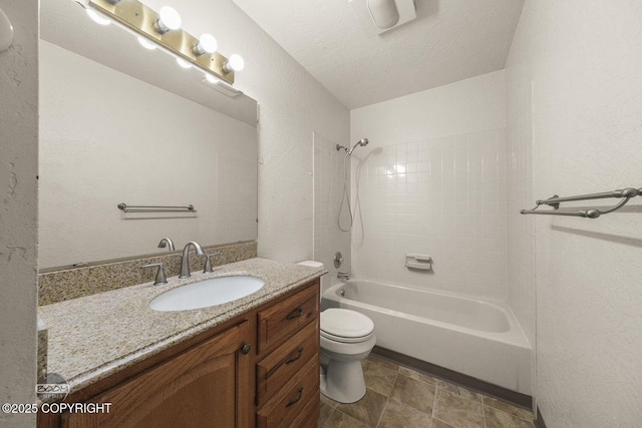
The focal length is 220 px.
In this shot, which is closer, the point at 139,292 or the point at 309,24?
the point at 139,292

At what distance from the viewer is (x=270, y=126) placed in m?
1.52

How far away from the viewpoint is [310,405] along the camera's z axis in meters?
1.08

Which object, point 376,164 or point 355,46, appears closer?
point 355,46

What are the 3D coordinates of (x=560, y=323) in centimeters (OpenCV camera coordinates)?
(102, 47, 95)

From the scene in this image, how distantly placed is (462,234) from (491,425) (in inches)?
51.8

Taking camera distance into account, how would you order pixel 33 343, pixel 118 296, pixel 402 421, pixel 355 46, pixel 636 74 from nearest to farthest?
pixel 33 343, pixel 636 74, pixel 118 296, pixel 402 421, pixel 355 46

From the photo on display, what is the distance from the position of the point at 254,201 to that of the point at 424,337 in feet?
4.90

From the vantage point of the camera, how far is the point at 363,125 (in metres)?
2.52

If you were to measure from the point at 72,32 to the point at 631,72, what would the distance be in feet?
5.52

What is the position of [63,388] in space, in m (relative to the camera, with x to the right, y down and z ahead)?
(-0.43, 0.30, 0.38)

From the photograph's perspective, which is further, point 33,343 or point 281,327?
point 281,327

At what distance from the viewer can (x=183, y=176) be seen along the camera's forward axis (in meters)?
1.08

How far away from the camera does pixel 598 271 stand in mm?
699

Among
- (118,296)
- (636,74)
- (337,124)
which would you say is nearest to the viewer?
(636,74)

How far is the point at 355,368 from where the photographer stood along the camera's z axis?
142 cm

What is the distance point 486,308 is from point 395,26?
7.25 feet

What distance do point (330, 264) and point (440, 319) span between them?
1112 millimetres

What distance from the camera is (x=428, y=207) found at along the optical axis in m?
2.17

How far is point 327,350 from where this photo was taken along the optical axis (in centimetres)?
140

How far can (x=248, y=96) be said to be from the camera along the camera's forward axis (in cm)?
136

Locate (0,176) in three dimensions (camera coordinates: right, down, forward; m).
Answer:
(-0.38, -0.04, 0.27)

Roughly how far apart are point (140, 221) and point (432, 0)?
6.13ft
